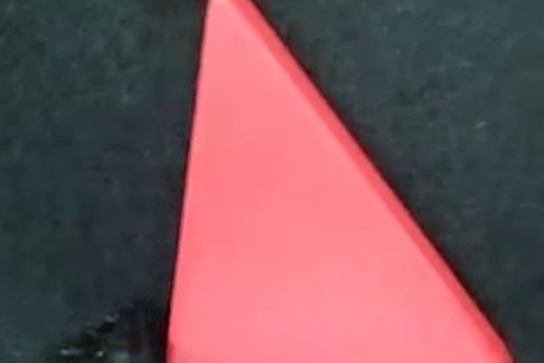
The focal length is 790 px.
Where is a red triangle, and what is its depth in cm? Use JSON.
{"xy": [329, 337], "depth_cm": 11.3}
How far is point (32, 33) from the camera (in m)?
0.093
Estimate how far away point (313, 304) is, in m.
0.110
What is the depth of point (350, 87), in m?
0.097
